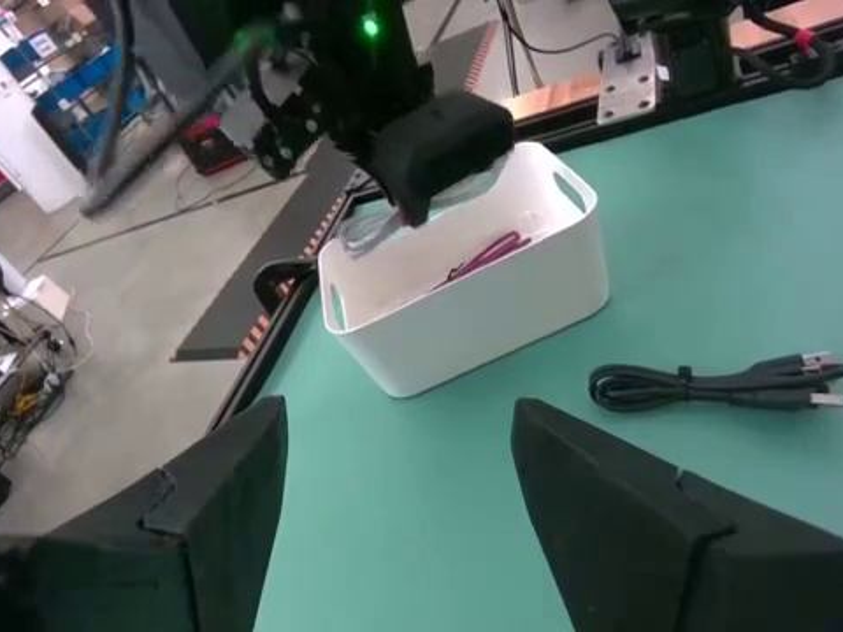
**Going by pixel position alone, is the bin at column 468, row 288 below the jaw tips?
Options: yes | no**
no

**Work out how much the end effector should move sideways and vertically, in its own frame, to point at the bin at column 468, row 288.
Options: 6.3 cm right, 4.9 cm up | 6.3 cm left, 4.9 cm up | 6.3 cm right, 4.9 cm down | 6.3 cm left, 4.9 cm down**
6.3 cm right, 4.9 cm down

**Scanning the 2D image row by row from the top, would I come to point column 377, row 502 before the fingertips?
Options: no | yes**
no

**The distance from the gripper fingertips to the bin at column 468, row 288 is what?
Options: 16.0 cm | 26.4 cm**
26.4 cm

